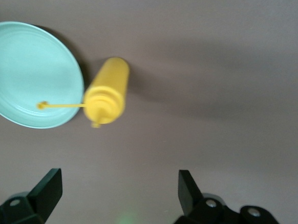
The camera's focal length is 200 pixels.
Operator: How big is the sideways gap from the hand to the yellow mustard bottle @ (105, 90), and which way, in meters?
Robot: 0.023 meters to the left
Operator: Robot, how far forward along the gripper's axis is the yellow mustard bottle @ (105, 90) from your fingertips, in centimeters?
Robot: 7.2 centimeters
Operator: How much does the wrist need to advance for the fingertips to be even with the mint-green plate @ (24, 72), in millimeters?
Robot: 215 millimeters
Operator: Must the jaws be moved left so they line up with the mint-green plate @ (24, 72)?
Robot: yes
